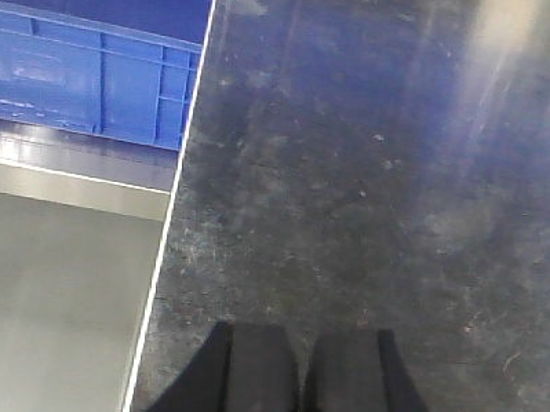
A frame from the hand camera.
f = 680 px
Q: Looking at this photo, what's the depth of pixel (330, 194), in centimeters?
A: About 30.2 cm.
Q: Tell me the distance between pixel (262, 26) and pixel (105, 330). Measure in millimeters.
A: Looks like 879 mm.
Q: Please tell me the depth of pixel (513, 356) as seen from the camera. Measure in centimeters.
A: Looks like 26.5 cm.
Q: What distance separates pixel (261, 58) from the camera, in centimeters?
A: Approximately 35.0 cm.
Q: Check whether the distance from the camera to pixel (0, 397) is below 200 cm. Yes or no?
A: Yes.
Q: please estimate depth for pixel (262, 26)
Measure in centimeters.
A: Looks like 36.5 cm.
